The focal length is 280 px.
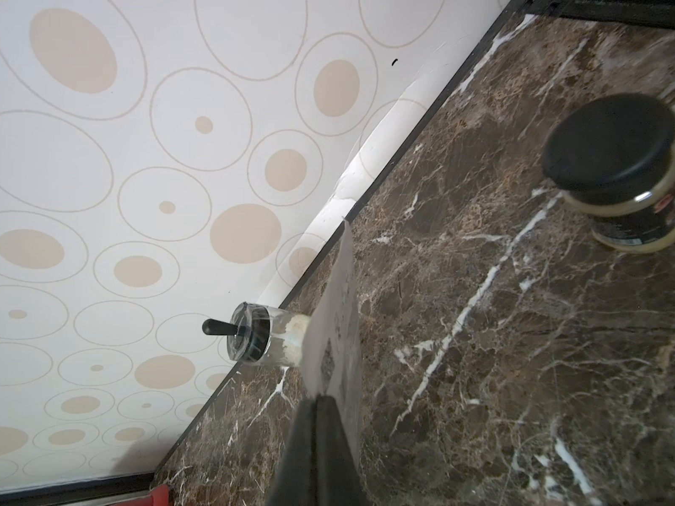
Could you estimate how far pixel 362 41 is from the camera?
0.312 metres

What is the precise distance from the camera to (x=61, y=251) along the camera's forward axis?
323mm

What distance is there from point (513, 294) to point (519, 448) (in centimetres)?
10.0

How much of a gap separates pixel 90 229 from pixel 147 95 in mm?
171

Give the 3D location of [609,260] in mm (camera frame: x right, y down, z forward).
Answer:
(177, 5, 199)

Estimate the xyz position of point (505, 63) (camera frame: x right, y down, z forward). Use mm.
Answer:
(165, -175, 293)

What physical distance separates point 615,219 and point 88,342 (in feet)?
2.027

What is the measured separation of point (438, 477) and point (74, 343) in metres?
0.524

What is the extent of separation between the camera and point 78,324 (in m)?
0.396

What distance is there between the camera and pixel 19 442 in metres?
0.493

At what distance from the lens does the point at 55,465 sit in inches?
22.68

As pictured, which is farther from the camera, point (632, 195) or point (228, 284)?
point (228, 284)

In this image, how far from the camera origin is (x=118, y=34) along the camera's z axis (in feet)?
0.763

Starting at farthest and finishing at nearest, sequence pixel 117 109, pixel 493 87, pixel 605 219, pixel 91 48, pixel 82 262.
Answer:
1. pixel 82 262
2. pixel 493 87
3. pixel 117 109
4. pixel 91 48
5. pixel 605 219

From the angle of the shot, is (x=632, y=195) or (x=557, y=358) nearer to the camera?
(x=632, y=195)

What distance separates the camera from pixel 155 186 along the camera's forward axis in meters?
0.322

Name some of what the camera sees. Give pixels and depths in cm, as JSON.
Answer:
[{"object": "black stopper", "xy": [264, 340], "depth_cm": 30.9}, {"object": "black-lidded jar", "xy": [615, 175], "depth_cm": 12.5}]

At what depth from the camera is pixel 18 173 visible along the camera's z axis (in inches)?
10.23
